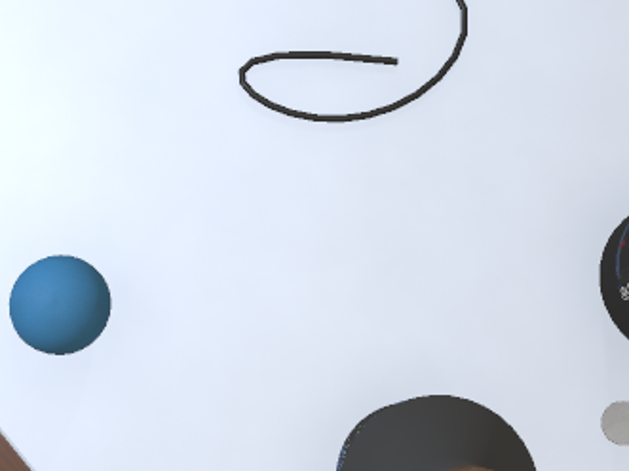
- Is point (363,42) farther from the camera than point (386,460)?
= Yes
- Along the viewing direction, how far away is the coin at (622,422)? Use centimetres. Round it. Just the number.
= 64
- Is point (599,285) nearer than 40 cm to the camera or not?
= No
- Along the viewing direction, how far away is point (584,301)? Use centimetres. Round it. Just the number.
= 65
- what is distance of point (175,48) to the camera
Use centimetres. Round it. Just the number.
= 68
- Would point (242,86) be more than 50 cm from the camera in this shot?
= Yes
